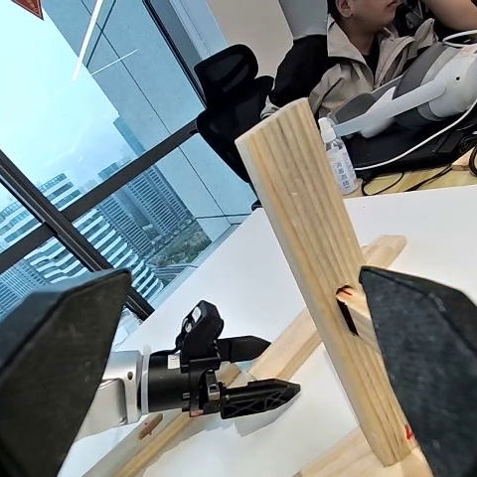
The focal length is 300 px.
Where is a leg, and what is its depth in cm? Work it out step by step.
Pixel: (314, 268)
Edge pixels: (270, 119), (403, 458)
Size in pixels = sqrt((403 - 270)**2 + (458 - 119)**2) = 364 px
Physical size ~ 22.0 cm
Depth = focal length * physical size / size in pixels = 300 * 22.0 / 364 = 18.1 cm
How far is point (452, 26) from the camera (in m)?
0.92
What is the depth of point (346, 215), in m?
0.17
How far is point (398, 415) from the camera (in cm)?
19.0
